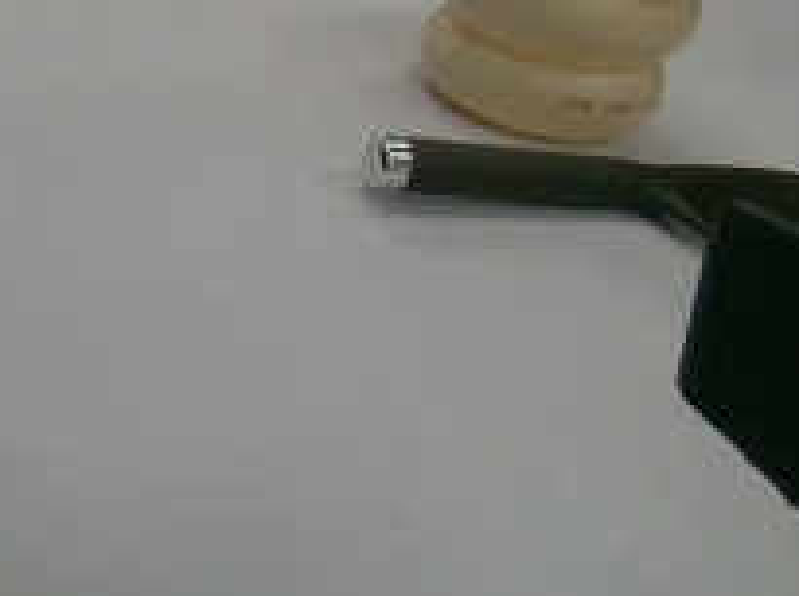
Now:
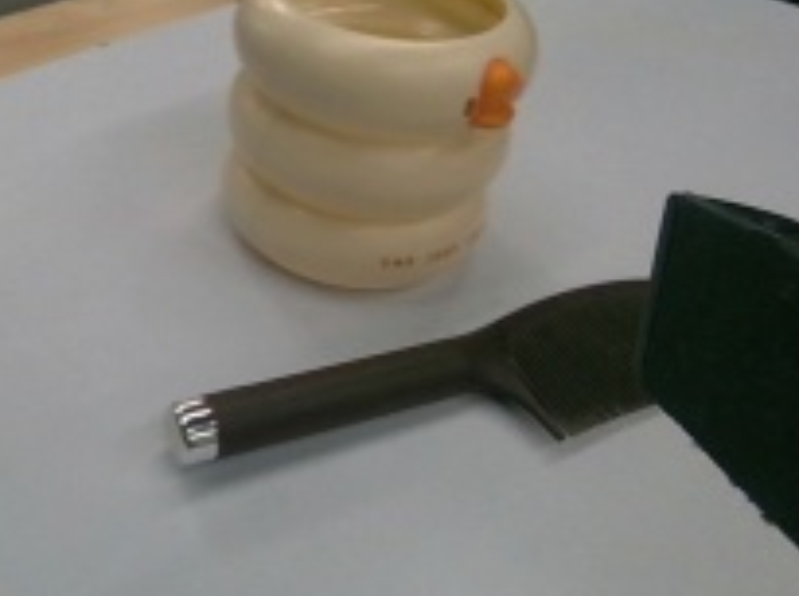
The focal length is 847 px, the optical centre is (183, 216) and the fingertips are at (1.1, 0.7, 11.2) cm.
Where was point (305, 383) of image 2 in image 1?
[492, 153]
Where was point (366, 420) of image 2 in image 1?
[537, 198]
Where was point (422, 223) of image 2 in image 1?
[605, 77]
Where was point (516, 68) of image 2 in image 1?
out of view
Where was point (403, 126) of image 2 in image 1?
out of view
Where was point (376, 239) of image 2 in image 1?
[560, 84]
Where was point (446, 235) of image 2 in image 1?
[625, 92]
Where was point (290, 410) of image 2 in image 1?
[475, 167]
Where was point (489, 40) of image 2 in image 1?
out of view
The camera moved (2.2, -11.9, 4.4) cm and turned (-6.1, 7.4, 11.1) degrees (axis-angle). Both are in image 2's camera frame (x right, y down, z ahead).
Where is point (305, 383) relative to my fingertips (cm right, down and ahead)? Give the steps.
In image 1: (492, 153)
Lens distortion: small
With the camera's turn undone = (492, 153) rotated by (6.1, -7.4, -11.1) degrees = (352, 19)
Parallax in y = 19 - 383 = -364 px
Pixels from centre = 19 - 216 = -197 px
Depth = (focal length * move down - pixels from centre * move ahead) / parallax = (847 * (-11.9) - (-197) * 4.4) / (-364) = (-10079.3 - (-866.8)) / (-364) = -9212.5 / (-364) = 25.3 cm
Right of the camera = (x - centre x) * depth / focal length = (305 - 183) * 25.3 / 847 = 3.6 cm
Down from the camera = (y - centre y) * depth / focal length = (383 - 216) * 25.3 / 847 = 5.0 cm
From the fingertips = (right, down, depth) - fingertips = (3.6, 5.0, 25.3) - (1.1, 0.7, 11.2) = (2.5, 4.3, 14.1) cm
Between the fingers? no
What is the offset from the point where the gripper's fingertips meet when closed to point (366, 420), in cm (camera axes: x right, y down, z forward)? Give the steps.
In image 1: (537, 198)
Lens distortion: small
With the camera's turn undone = (537, 198) rotated by (6.1, -7.4, -11.1) degrees = (400, 55)
Parallax in y = 55 - 420 = -365 px
Pixels from centre = 55 - 216 = -161 px
Depth = (focal length * move down - pixels from centre * move ahead) / parallax = (847 * (-11.9) - (-161) * 4.4) / (-365) = (-10079.3 - (-708.4)) / (-365) = -9370.9 / (-365) = 25.7 cm
Right of the camera = (x - centre x) * depth / focal length = (366 - 183) * 25.7 / 847 = 5.6 cm
Down from the camera = (y - centre y) * depth / focal length = (420 - 216) * 25.7 / 847 = 6.2 cm
From the fingertips = (right, down, depth) - fingertips = (5.6, 6.2, 25.7) - (1.1, 0.7, 11.2) = (4.5, 5.5, 14.5) cm
Between the fingers? no
